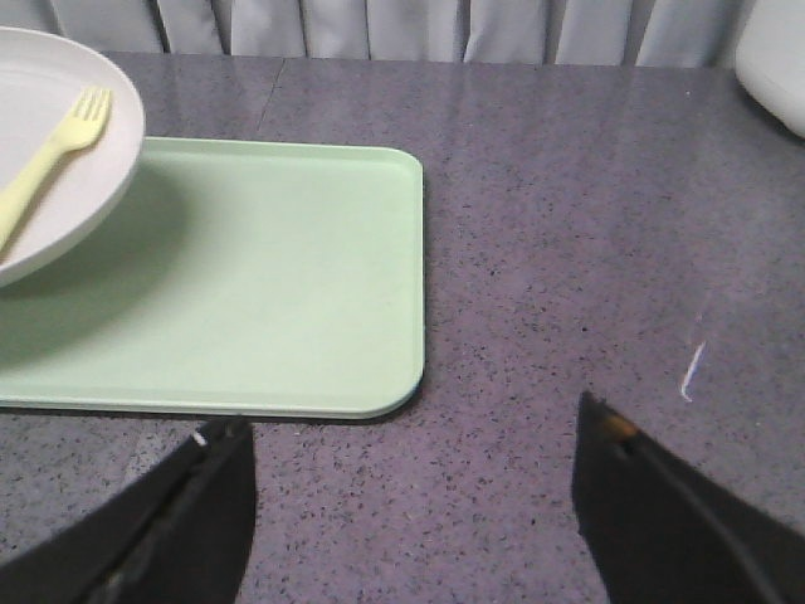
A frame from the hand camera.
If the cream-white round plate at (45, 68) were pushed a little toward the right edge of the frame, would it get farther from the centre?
no

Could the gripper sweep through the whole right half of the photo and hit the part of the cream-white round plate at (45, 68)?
no

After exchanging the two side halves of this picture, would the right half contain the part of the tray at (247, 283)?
yes

